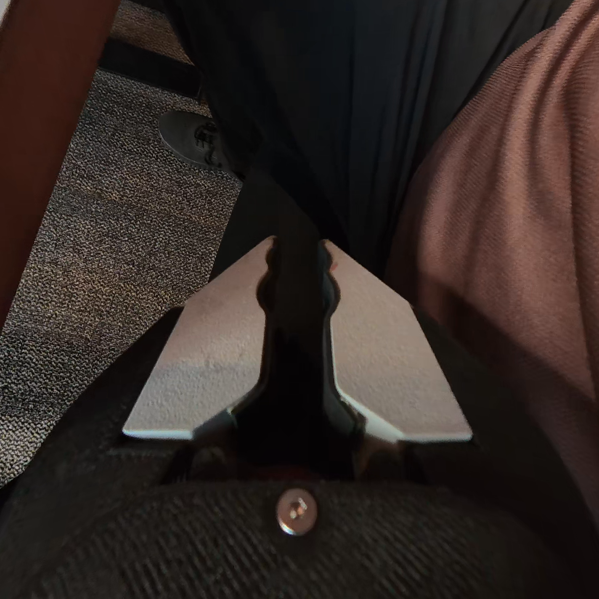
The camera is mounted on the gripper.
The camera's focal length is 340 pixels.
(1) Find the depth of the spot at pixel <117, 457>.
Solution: around 0.063 m
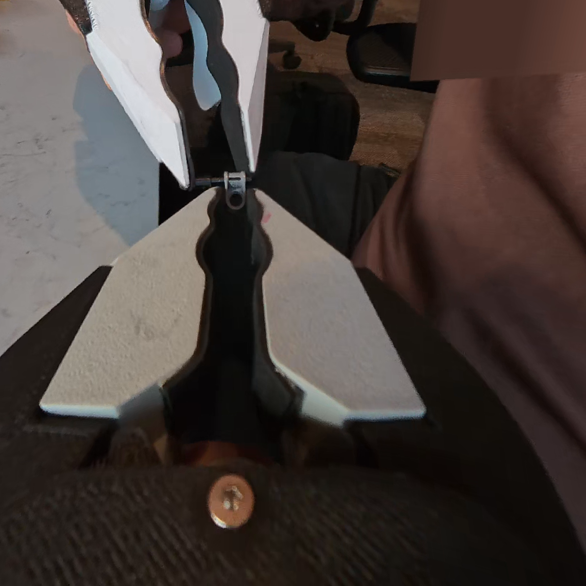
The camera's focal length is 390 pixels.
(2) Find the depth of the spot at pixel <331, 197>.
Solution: around 0.365 m
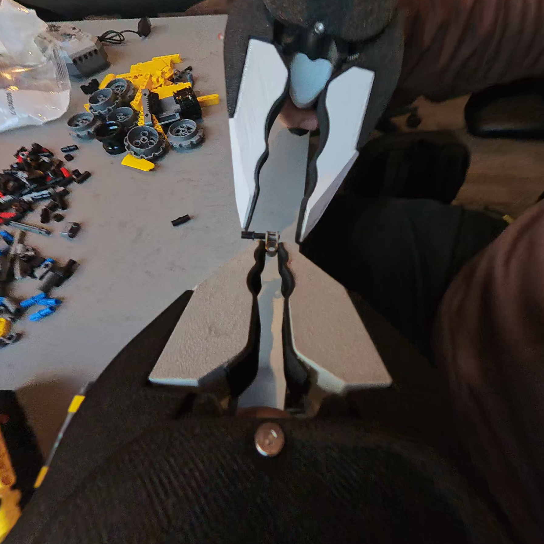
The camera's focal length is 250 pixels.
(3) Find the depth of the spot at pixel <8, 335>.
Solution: around 0.177 m
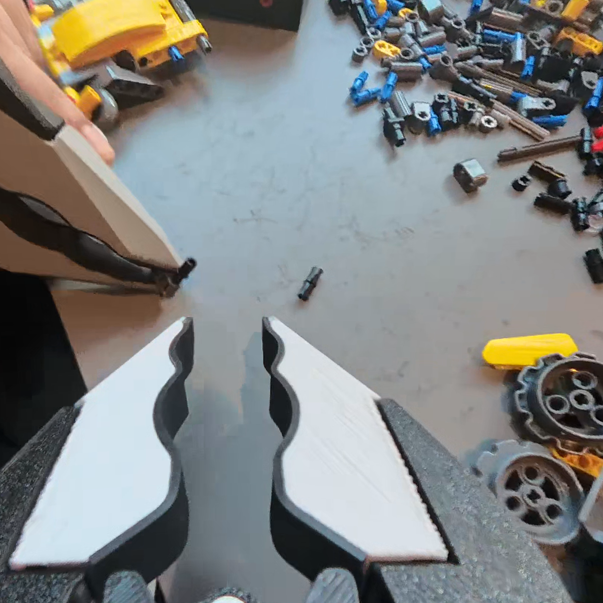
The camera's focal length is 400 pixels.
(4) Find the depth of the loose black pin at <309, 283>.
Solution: around 0.183 m
